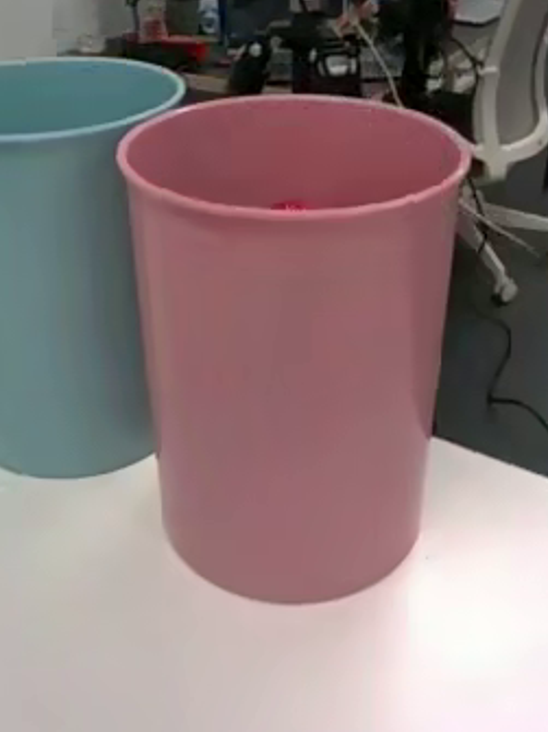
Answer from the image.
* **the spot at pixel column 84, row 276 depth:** 18.3 in
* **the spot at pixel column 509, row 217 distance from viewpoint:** 104.3 in
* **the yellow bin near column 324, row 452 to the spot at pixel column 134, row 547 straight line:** not visible
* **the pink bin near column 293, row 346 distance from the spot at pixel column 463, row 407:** 65.7 in
